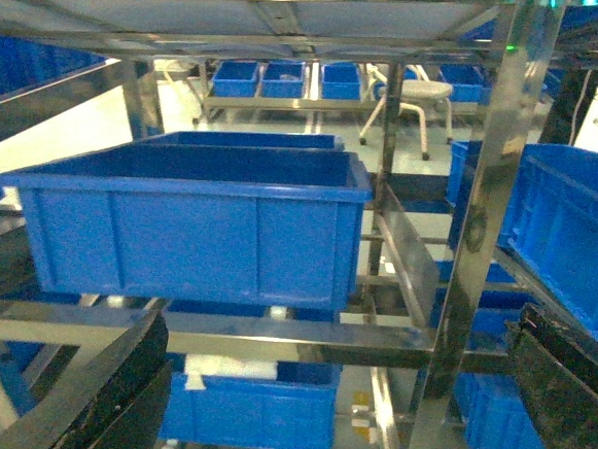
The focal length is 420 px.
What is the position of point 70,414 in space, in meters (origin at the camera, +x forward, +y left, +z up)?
(0.070, 0.038, -0.032)

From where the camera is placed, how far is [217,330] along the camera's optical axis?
528 millimetres

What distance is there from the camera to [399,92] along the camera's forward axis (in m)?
1.050

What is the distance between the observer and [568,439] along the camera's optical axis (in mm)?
77

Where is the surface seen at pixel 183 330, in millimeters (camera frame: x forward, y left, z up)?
(530, 147, -135)

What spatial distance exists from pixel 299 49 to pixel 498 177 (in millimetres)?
490

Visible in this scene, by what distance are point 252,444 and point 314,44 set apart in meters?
0.745

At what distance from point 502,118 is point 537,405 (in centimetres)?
32.5

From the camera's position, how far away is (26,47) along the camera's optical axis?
0.842 meters

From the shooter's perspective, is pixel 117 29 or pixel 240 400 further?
pixel 240 400

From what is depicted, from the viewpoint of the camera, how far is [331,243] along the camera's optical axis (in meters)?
0.514

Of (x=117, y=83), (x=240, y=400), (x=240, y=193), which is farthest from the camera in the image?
(x=117, y=83)

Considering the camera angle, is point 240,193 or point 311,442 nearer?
point 240,193

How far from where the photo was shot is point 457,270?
0.434 metres

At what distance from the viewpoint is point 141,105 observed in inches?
43.95

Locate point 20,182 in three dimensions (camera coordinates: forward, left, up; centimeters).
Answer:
(52.7, 35.0, 5.3)

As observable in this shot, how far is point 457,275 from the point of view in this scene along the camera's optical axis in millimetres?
436

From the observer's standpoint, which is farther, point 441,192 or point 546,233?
point 441,192

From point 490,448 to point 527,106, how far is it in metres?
0.695

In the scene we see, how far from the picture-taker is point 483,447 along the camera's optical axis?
0.773 m

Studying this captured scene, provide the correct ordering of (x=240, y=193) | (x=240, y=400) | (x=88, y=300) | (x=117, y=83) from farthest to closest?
(x=117, y=83)
(x=240, y=400)
(x=88, y=300)
(x=240, y=193)

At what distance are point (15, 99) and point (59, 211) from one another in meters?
0.346

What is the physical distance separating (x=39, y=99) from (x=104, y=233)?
442mm
